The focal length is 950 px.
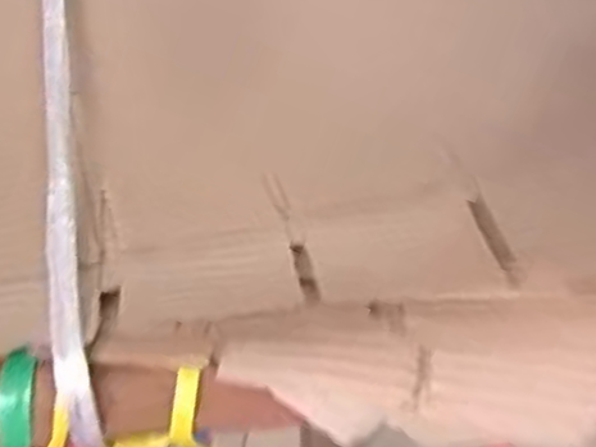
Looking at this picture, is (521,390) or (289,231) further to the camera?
(289,231)

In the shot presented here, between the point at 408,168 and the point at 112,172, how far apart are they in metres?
0.084

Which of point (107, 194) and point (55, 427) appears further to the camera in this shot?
point (107, 194)

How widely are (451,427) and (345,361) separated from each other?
3.0 cm

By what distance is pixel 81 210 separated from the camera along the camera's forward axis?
24.8 centimetres

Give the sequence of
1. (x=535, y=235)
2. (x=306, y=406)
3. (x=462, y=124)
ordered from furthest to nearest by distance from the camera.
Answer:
(x=462, y=124) → (x=535, y=235) → (x=306, y=406)

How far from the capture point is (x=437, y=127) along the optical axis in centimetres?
28.7

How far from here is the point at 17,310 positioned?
229mm

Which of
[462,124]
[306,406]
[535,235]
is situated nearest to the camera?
[306,406]

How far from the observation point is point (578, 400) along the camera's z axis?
0.227m

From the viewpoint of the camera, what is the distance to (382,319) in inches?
8.93

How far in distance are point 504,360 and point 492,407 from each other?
1.2 cm

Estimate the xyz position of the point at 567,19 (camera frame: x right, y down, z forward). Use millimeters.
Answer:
(86, -65, 317)

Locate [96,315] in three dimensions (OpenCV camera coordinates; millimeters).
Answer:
(-49, 23, 229)

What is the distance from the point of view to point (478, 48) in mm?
311

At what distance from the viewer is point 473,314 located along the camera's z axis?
0.755 ft

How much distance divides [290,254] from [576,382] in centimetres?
7.6

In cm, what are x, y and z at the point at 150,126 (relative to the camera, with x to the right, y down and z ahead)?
(-4.4, -2.9, 28.4)

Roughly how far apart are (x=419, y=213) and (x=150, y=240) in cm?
7.2

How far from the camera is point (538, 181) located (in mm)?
264

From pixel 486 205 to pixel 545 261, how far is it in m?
0.027

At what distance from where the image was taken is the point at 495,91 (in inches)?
11.78

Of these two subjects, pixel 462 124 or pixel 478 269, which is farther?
pixel 462 124
